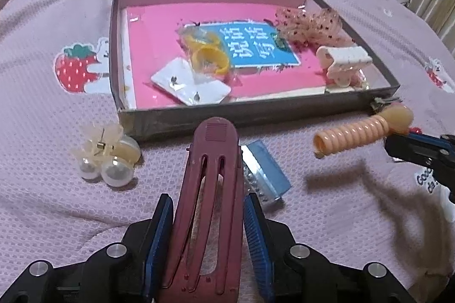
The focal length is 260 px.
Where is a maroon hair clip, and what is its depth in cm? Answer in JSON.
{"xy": [205, 221], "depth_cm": 10.9}
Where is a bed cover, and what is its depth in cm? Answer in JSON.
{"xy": [16, 208], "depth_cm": 14.7}
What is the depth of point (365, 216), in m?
0.185
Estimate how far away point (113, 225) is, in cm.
15.9
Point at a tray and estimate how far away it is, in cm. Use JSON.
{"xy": [250, 113], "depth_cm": 20.0}
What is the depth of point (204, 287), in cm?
9.1
